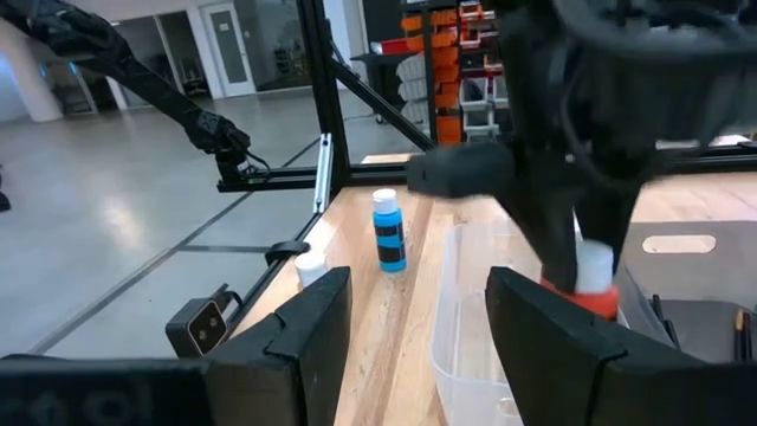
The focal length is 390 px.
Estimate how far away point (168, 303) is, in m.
2.058
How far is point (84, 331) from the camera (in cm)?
193.1
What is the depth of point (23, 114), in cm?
512.8
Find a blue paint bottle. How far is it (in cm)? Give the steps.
Pixel: (387, 213)
Endpoints: (384, 190), (393, 271)
Size in the image = sqrt((393 - 384)**2 + (271 - 190)**2) = 81 px
Physical size ~ 10.3 cm
Depth = focal length * physical size / size in the image = 390 * 10.3 / 81 = 49.6 cm
